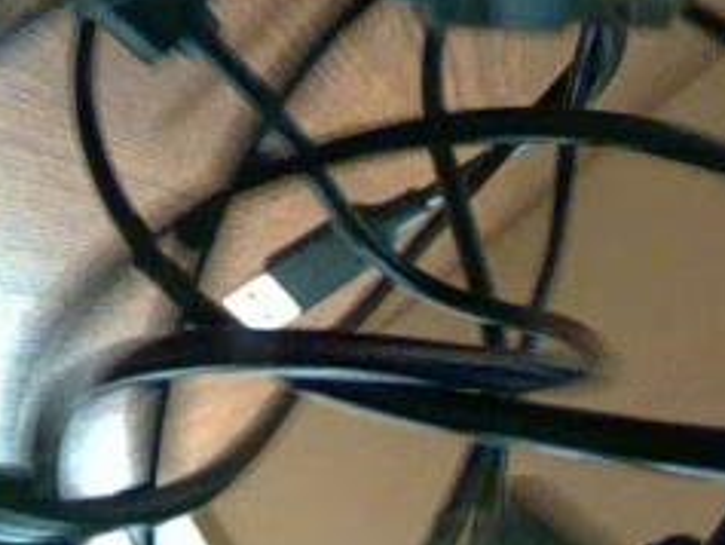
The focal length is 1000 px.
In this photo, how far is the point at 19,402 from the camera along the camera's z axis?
0.964 feet

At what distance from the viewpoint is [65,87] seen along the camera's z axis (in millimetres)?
159

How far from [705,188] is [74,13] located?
0.817m

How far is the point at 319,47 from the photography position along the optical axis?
0.719 feet

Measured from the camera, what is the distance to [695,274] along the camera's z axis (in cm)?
88.0

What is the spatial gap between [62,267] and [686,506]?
67.7 centimetres

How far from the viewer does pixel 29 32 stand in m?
0.139

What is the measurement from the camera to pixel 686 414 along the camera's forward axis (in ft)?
2.854

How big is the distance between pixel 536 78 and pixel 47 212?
25.0cm

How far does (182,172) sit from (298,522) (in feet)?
2.518

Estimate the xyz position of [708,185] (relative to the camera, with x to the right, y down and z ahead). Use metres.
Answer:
(0.295, -0.077, 0.884)

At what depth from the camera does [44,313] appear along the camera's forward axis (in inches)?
9.62

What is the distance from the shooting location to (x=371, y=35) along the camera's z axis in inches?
9.14

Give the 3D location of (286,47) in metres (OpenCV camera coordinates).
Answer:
(-0.016, -0.047, 0.205)

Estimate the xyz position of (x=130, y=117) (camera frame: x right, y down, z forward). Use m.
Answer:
(-0.045, -0.030, 0.186)

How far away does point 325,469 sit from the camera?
95.0cm
